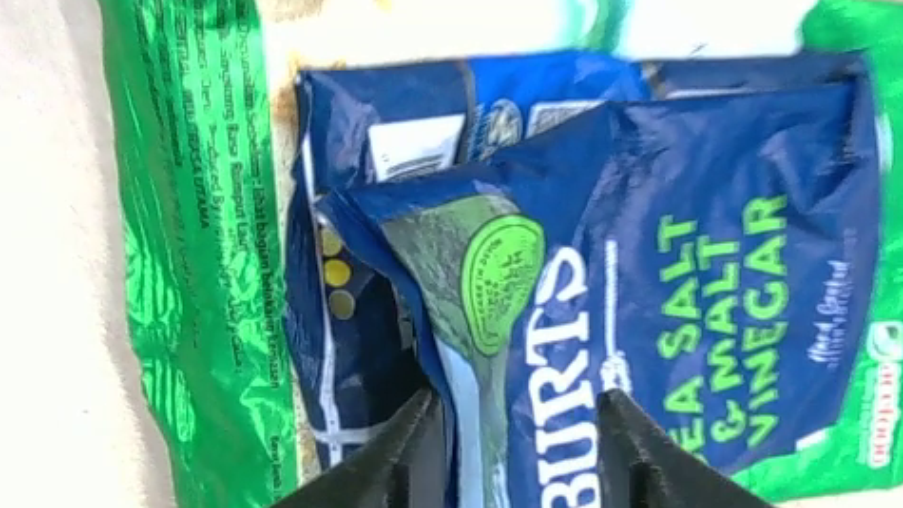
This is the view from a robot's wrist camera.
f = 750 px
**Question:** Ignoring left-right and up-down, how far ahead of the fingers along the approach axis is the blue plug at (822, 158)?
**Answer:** I can't find the blue plug in this picture.

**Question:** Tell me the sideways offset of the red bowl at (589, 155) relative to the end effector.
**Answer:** I don't see the red bowl anywhere in the frame.

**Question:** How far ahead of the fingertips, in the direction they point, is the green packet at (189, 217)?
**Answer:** About 32 millimeters, forward only.

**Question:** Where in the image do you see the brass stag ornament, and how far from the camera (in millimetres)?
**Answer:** This photo doesn't show any brass stag ornament.

